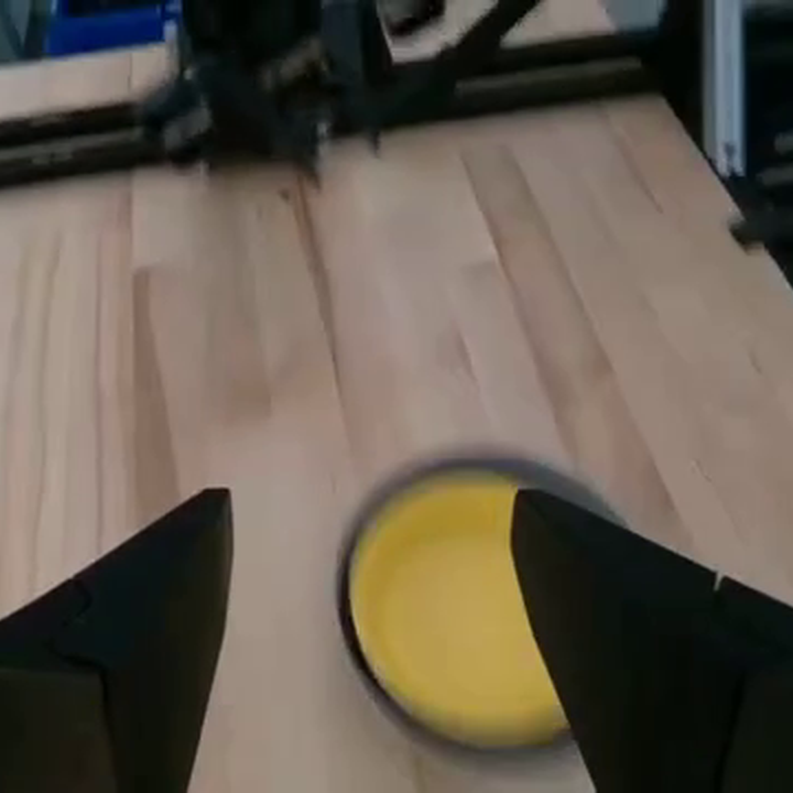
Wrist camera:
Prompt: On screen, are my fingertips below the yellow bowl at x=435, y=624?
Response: no

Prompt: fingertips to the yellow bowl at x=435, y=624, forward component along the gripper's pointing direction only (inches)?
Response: 7.9

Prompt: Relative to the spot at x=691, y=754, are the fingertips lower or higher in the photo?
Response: higher

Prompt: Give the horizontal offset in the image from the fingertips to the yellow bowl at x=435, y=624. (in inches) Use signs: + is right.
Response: 2.0

